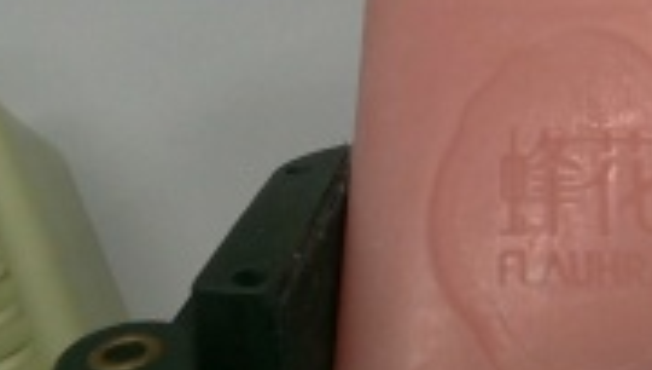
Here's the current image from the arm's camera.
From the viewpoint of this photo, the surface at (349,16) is two hundred nine millimetres away.
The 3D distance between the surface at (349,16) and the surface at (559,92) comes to one hundred thirty-four millimetres.
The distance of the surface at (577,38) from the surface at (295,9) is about one hundred thirty-eight millimetres.
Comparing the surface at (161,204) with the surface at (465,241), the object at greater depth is the surface at (161,204).
